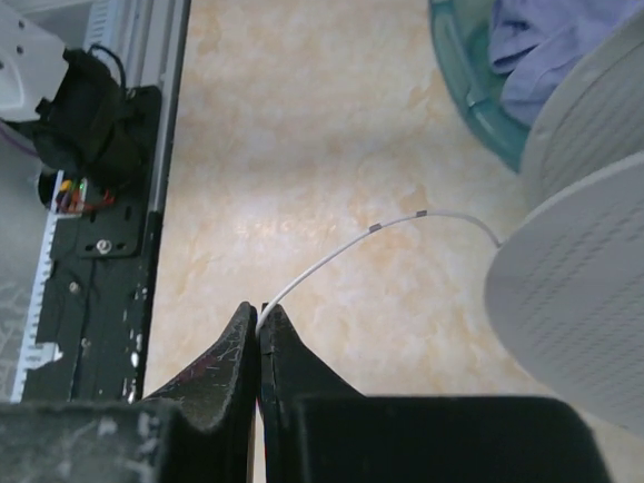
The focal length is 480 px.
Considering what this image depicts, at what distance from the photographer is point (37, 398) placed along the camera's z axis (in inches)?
16.46

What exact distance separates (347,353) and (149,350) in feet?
0.59

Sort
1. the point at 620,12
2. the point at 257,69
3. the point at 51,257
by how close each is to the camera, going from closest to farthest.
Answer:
the point at 620,12
the point at 51,257
the point at 257,69

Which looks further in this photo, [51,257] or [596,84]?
[51,257]

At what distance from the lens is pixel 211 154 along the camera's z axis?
486 millimetres

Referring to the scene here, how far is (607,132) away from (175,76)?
0.47 m

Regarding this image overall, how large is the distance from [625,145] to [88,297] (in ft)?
1.44

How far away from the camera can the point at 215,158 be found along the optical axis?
48.3 cm

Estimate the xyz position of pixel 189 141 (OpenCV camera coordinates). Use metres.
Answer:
(-0.140, -0.105, 0.496)

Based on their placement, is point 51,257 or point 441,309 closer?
point 441,309

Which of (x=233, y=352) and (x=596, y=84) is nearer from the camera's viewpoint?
(x=233, y=352)

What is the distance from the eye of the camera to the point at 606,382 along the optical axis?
19.0 cm

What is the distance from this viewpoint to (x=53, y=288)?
456mm

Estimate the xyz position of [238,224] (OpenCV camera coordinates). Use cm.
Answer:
(-8.0, -1.6, 45.4)

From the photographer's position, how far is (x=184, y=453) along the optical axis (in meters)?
0.04

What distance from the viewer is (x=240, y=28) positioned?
0.54 meters

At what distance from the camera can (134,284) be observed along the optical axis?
1.471ft

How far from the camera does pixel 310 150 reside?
467 mm

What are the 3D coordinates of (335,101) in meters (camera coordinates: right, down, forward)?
(0.012, -0.138, 0.481)

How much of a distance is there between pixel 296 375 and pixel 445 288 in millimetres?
332

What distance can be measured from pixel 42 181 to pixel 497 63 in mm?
478

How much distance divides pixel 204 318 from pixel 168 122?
223 millimetres

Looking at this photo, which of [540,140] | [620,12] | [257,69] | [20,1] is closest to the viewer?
[540,140]
